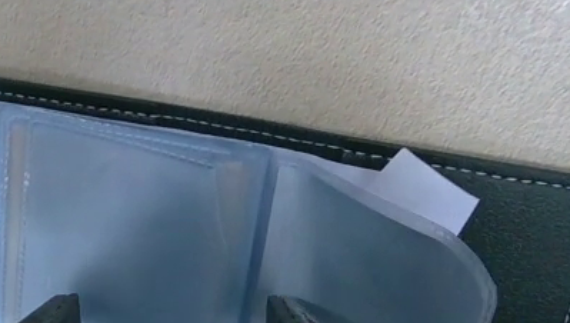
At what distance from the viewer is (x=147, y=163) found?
13.2 centimetres

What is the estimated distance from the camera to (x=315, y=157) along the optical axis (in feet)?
0.463

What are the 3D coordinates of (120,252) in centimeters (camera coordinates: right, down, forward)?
(-3.8, 2.1, 13.9)

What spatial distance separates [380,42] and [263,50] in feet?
0.081

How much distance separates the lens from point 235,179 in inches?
5.36

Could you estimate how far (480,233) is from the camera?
14.3 centimetres

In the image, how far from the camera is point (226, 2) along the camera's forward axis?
0.137 m

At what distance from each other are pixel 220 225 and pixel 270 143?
0.86 inches

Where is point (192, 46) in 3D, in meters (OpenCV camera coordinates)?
(-0.021, -0.026, 0.140)

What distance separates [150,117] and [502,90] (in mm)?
76

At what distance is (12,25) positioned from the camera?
0.141 m

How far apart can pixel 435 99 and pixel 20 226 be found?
0.099 metres

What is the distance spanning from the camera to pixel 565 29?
134 mm

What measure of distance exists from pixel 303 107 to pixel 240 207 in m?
0.026

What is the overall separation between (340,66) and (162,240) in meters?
0.054

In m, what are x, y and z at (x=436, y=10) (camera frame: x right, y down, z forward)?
(0.030, -0.030, 0.135)

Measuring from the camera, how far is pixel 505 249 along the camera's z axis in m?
0.144

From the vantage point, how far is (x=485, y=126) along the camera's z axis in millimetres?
141
